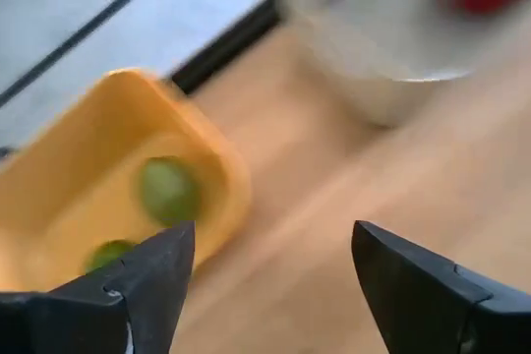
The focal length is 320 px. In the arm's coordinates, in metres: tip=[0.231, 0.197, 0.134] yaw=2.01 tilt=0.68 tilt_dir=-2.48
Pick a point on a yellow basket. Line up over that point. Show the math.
Yellow basket: at (49, 168)
Spot straight below the gripper: (286, 263)
Gap right in the image ≈ -0.195 m
Gap up in the image ≈ 0.079 m
Image right, in the arm's axes = (cos(yaw), sin(yaw)) = (cos(2.01), sin(2.01)) = (-0.425, 0.905)
Image up, in the arm's axes = (-sin(yaw), cos(yaw)) = (-0.905, -0.425)
Move = gap right × image right + gap up × image up = -0.195 × (-0.425, 0.905) + 0.079 × (-0.905, -0.425) = (0.011, -0.210) m
Goal = tip + move = (0.231, 0.197) + (0.011, -0.210) = (0.242, -0.013) m
Length of the move = √(0.011² + (-0.210)²) = 0.210 m
Lined up already (within 0.02 m)? 0.210 ≥ 0.02, so no
